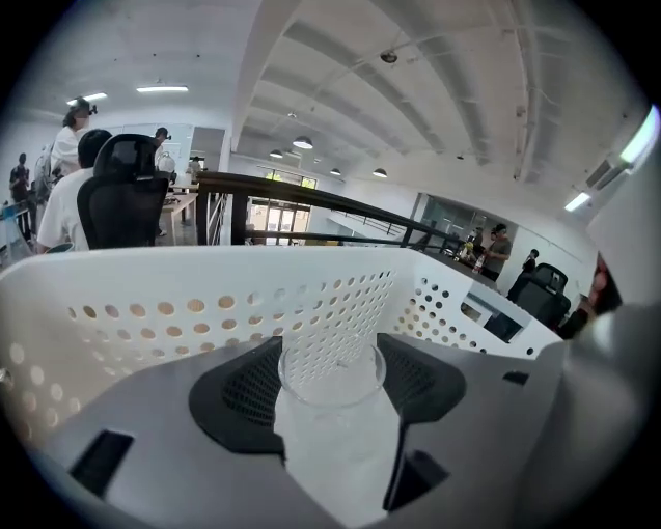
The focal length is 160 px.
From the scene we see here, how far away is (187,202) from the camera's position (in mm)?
1099

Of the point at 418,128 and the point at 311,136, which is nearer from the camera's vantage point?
the point at 418,128

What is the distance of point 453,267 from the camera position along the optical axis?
133.5 centimetres

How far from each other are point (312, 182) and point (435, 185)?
16.476ft

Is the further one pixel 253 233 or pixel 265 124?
pixel 265 124

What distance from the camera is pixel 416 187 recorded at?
4.87 metres

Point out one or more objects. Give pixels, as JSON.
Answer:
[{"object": "clear plastic cup", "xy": [328, 384]}]

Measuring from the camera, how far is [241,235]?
609 millimetres

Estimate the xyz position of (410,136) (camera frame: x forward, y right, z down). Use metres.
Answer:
(3.722, 2.503, -3.983)

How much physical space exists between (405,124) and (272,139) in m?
4.79

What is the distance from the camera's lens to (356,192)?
22.129 feet

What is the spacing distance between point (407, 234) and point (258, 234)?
125.6 cm

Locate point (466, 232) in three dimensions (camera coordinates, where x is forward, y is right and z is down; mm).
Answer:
(4323, 4657, -1058)

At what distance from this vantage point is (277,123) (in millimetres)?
4053

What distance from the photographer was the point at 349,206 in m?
0.86

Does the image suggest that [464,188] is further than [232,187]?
Yes

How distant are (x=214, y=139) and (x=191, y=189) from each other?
2.35m

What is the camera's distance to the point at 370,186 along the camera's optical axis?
243.67 inches
